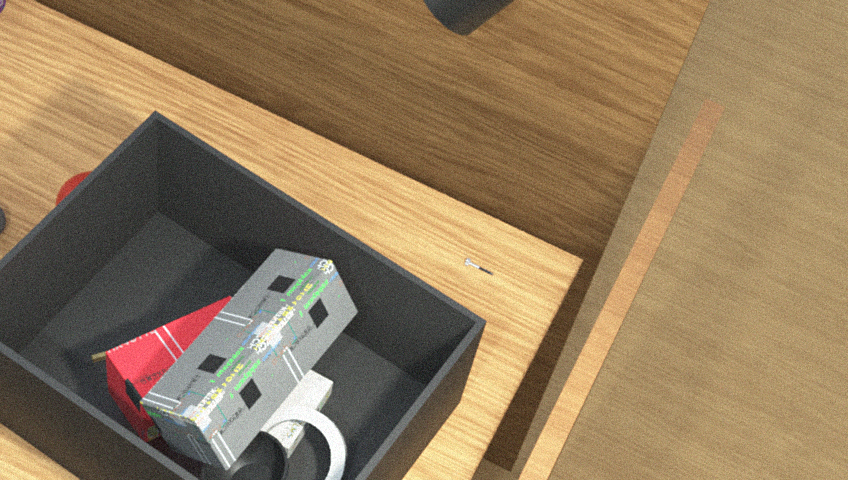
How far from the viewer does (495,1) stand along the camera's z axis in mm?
1547

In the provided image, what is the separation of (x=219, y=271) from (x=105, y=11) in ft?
1.761

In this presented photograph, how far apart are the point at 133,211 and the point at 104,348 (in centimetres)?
14.9

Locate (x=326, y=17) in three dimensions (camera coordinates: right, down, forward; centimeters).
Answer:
(-11.6, -26.5, 184.7)

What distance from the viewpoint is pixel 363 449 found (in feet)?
5.167

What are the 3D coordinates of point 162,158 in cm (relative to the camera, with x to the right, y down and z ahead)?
(-27.1, -8.5, 161.1)

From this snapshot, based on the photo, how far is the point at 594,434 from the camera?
8.363 ft

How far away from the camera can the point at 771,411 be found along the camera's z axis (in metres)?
2.617

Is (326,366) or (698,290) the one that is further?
(698,290)

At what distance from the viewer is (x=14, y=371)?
1.412m

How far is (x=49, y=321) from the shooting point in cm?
160.6

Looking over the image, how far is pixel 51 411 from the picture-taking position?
1430mm

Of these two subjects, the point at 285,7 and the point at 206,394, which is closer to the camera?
the point at 206,394

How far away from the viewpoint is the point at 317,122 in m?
2.013

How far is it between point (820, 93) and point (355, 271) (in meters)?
1.732

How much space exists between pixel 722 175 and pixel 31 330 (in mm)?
1628

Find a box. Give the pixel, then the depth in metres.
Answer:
(250, 358), 1.405 metres

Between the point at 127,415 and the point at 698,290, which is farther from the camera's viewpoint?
the point at 698,290
